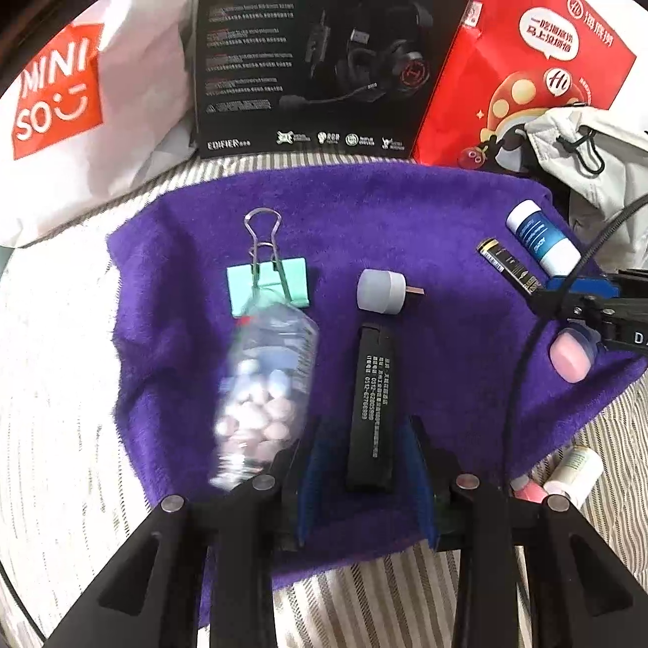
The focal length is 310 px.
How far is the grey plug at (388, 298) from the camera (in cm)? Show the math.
Real size ≈ 2.2 cm
Opposite edges: (386, 313), (394, 272)
Size in pixels = √((394 - 386)² + (313 - 272)²) = 42 px
Distance from the camera = focal length · real size / size in pixels = 310 · 2.2 / 42 = 16.2 cm
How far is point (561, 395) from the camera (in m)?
0.173
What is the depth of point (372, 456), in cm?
12.5
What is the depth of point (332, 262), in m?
0.181
